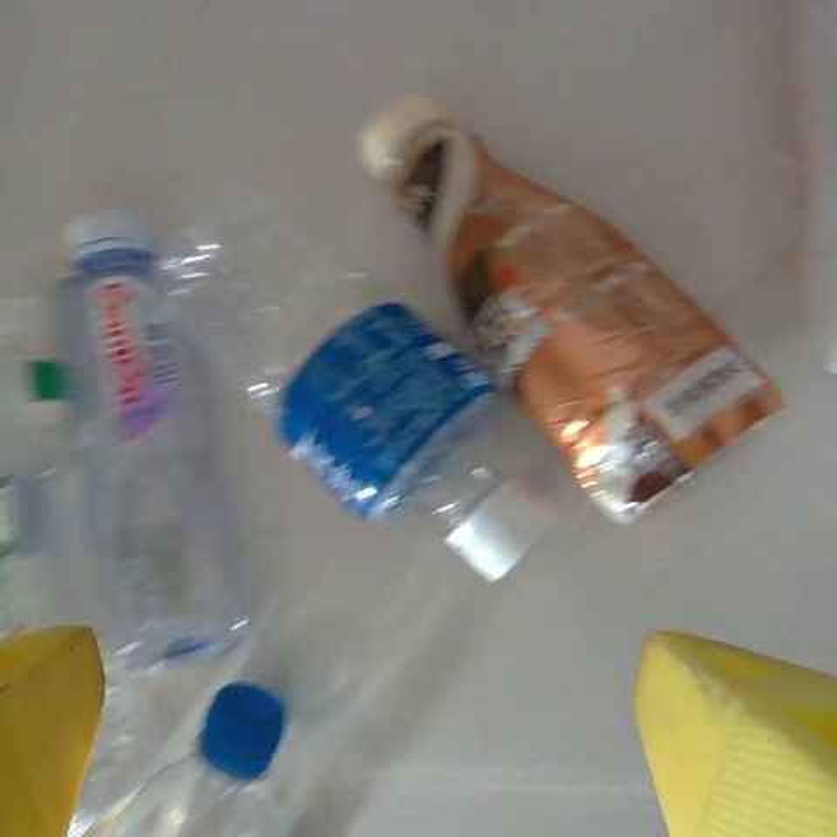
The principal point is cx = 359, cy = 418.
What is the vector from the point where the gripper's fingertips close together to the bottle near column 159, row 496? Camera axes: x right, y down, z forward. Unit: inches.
(-3.0, -0.2, 6.3)
